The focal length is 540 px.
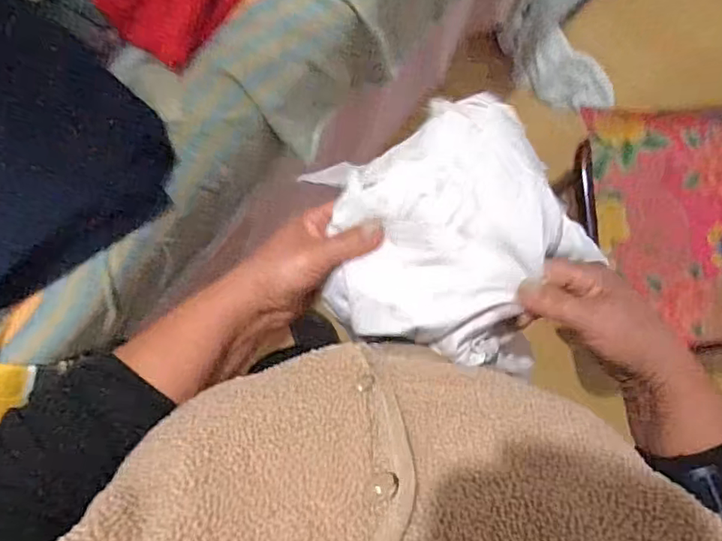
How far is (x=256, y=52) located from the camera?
66.3 cm

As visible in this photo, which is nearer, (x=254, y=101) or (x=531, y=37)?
(x=254, y=101)

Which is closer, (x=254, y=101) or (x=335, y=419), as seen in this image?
(x=335, y=419)

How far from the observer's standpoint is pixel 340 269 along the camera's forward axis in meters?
0.42

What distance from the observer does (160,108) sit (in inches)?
26.19

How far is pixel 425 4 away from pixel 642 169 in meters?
0.54

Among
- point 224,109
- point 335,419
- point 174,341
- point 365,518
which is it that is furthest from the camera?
point 224,109

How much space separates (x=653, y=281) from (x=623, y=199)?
0.529 feet

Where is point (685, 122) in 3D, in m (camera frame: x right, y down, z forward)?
(0.652, -0.296, 1.049)

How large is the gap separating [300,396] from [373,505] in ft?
0.30

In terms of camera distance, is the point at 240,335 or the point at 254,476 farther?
the point at 240,335

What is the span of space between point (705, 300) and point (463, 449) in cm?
95.9

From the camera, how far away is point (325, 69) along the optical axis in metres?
0.73

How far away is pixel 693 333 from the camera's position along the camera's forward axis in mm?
976

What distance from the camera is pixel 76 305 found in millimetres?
689

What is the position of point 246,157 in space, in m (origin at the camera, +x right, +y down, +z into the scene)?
(-0.153, -0.151, 0.739)

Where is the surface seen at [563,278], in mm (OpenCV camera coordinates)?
(154, 6, 398)

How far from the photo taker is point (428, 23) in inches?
34.31

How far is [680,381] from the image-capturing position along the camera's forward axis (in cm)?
36.6

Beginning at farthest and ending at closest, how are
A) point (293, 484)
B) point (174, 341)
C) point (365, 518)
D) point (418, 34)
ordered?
point (418, 34)
point (174, 341)
point (293, 484)
point (365, 518)

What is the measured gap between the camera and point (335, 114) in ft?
2.62

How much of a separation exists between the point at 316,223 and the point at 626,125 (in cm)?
86.3

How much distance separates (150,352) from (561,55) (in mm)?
1475
